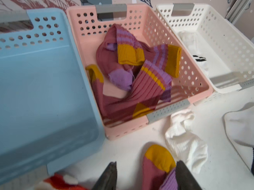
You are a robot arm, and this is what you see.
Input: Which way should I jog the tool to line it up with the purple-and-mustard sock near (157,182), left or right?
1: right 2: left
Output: 1
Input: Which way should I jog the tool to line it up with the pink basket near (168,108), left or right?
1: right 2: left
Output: 1
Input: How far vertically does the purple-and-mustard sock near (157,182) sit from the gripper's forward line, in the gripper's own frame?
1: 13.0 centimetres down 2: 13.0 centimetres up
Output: 1
